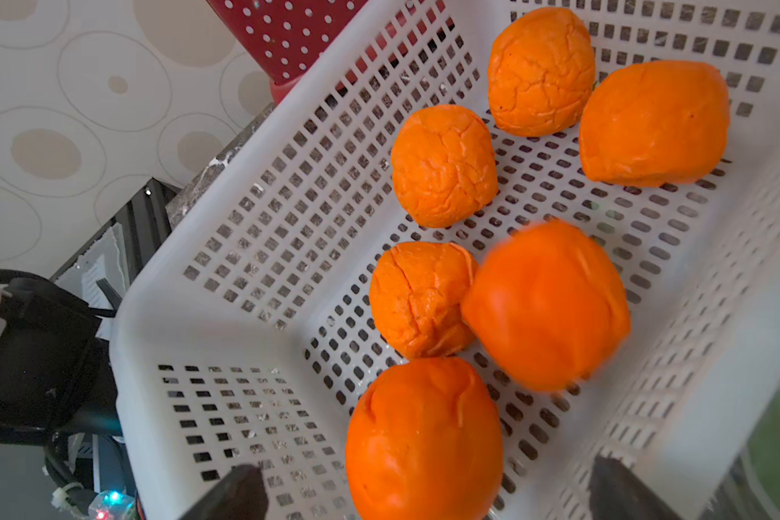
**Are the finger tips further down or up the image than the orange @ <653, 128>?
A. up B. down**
B

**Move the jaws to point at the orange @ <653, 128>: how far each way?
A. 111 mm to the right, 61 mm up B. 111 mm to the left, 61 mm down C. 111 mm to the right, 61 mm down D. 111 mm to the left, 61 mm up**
A

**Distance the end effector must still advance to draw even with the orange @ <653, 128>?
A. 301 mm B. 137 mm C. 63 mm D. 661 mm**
B

